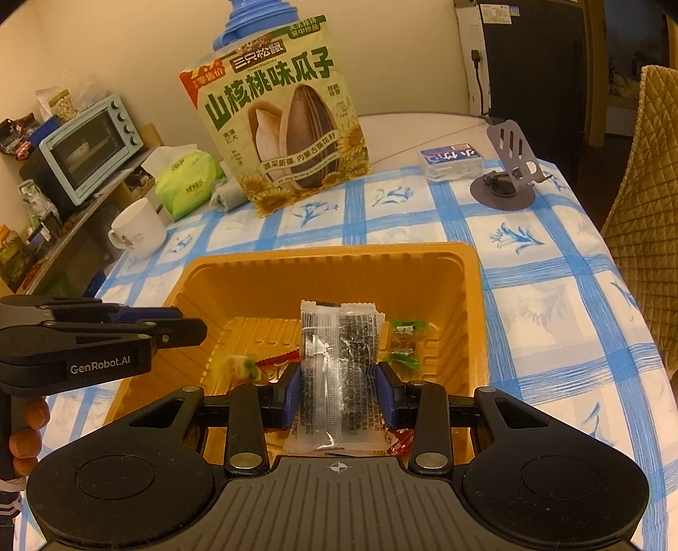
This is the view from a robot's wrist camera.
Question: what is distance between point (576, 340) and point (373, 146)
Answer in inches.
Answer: 18.2in.

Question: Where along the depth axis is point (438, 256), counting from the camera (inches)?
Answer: 8.9in.

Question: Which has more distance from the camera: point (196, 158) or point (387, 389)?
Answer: Point (196, 158).

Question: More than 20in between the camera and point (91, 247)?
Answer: Yes.

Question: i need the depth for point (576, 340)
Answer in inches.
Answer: 8.2in.

